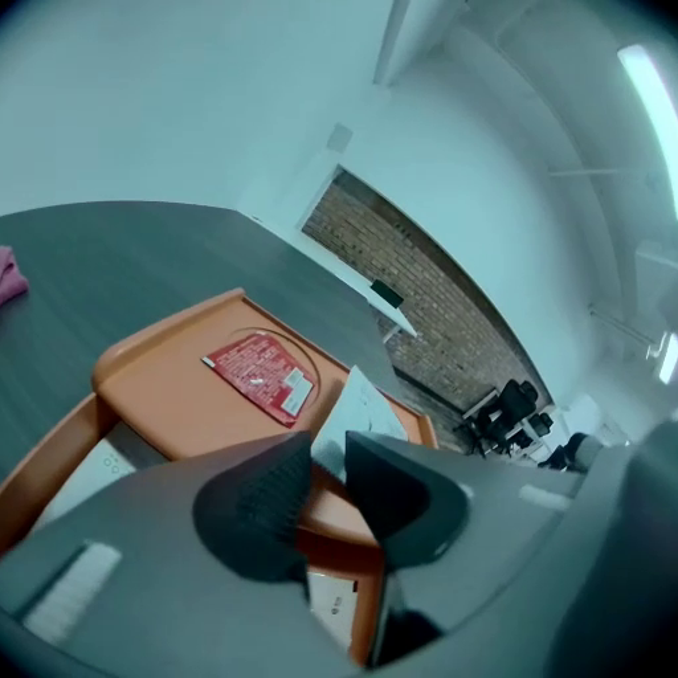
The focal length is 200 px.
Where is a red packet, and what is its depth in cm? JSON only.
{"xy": [258, 374], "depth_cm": 12.9}
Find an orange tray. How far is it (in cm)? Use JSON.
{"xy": [159, 396], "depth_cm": 7.8}
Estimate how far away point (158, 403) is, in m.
0.076
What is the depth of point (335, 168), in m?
1.295
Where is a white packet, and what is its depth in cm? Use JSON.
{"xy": [355, 405], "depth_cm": 13.8}
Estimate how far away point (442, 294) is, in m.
1.824
